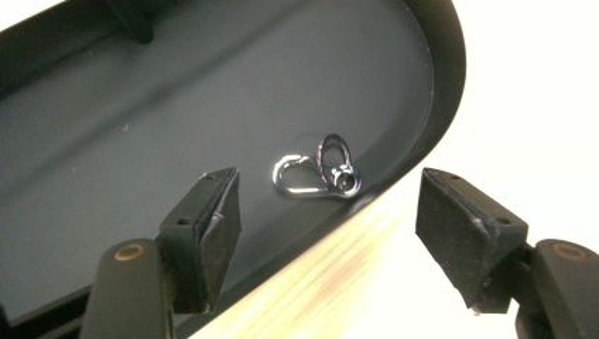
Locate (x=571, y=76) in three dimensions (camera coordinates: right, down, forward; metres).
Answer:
(0.184, -0.063, 0.206)

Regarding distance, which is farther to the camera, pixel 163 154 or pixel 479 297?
pixel 163 154

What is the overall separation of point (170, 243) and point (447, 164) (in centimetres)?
16.8

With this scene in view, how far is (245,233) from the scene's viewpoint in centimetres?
16.5

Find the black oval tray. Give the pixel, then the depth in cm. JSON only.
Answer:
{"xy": [106, 141], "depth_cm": 16.2}

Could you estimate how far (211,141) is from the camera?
6.65 inches

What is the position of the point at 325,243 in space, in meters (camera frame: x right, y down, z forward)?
(0.014, 0.041, 0.170)

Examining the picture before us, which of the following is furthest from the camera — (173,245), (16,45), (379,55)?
(379,55)

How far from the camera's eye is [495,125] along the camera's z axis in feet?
0.637

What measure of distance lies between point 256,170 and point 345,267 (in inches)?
2.87

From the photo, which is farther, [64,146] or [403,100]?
[403,100]

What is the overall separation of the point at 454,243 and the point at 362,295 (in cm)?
10.2

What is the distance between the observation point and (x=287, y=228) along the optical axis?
0.552 feet

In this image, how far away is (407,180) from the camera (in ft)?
0.592

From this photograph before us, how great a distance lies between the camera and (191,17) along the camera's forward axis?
0.578 feet

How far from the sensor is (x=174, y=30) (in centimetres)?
17.4

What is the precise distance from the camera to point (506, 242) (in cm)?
6.7

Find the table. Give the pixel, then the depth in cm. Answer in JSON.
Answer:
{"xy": [495, 106], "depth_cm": 19.6}

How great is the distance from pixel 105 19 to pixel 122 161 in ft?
0.245
